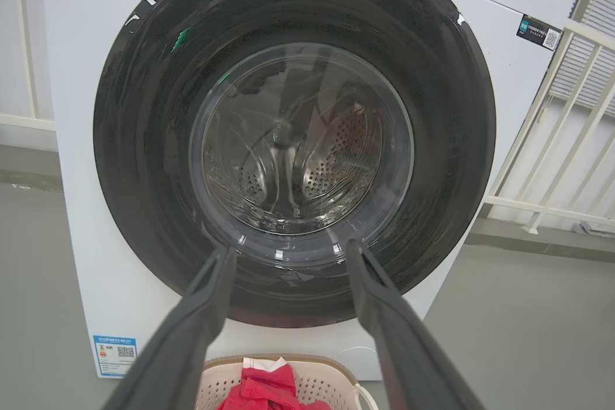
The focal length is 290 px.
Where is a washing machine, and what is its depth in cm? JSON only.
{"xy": [287, 124], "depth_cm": 35.9}
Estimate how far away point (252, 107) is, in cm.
34.0
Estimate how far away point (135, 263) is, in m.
0.38
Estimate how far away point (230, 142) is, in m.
0.36
